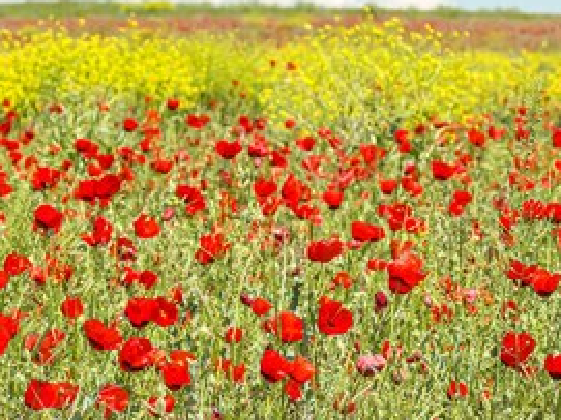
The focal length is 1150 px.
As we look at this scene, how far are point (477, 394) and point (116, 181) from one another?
129 centimetres

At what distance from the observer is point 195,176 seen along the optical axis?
662 centimetres

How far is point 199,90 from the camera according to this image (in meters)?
12.6

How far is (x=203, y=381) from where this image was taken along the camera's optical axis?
2943 millimetres

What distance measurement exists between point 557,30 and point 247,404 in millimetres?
27892

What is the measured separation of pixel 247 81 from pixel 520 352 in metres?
10.9

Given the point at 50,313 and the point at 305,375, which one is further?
the point at 50,313

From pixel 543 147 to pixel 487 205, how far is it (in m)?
2.14

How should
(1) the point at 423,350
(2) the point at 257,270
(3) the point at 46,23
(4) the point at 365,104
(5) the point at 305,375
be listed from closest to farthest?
(5) the point at 305,375
(1) the point at 423,350
(2) the point at 257,270
(4) the point at 365,104
(3) the point at 46,23

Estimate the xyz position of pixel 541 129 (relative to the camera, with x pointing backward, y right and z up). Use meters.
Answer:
(-9.98, 2.29, 0.71)

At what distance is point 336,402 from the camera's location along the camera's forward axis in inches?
121

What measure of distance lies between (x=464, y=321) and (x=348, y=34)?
26.9 ft

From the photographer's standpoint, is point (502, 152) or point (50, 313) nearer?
point (50, 313)

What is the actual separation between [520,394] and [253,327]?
3.23ft

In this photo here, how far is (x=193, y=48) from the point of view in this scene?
1416cm

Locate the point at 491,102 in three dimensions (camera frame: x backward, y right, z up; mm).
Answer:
(-11444, 2117, 1084)

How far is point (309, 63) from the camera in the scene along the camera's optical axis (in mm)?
11925

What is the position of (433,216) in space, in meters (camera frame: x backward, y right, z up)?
(-5.07, 0.68, -0.03)

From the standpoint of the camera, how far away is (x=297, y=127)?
999 centimetres

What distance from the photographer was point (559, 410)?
2.67 m

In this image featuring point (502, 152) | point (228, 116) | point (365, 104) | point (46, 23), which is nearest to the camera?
point (502, 152)

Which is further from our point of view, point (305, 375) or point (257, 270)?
point (257, 270)

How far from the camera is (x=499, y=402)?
305 cm
